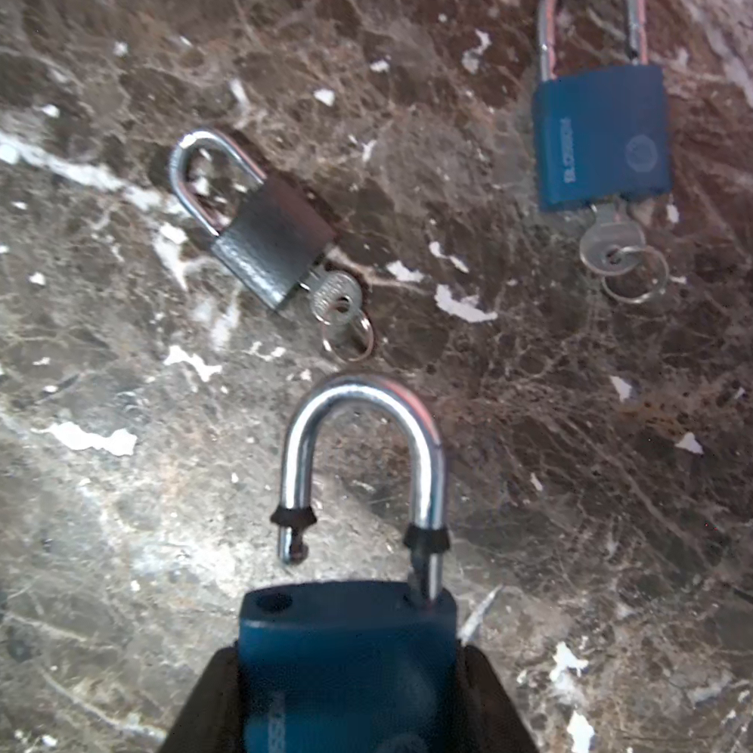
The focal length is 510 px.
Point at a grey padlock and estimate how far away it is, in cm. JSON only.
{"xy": [274, 241], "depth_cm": 15.9}
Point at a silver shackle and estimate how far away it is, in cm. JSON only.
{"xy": [430, 455], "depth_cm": 8.5}
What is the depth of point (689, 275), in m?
0.17
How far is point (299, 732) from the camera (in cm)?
8.0
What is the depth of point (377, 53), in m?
0.17
